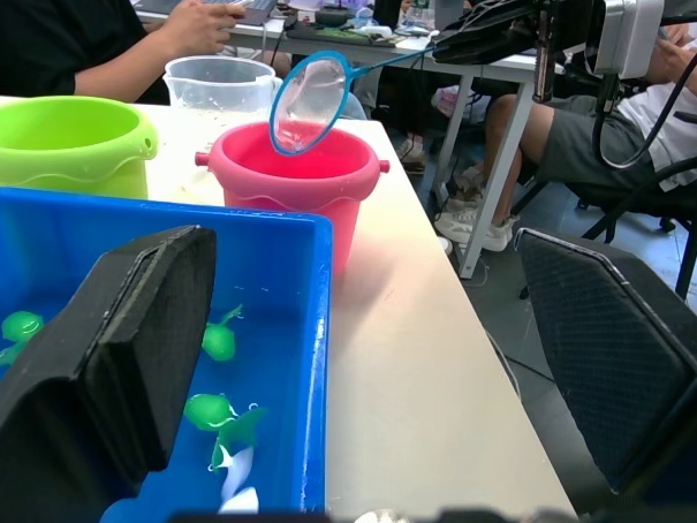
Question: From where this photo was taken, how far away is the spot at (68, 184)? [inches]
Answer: 10.5

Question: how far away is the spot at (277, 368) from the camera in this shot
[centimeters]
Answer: 24.6

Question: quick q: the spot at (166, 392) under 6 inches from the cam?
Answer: yes

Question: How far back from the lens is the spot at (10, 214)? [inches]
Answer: 9.6

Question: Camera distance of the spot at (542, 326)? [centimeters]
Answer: 9.1

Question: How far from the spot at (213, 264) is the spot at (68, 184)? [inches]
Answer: 8.7

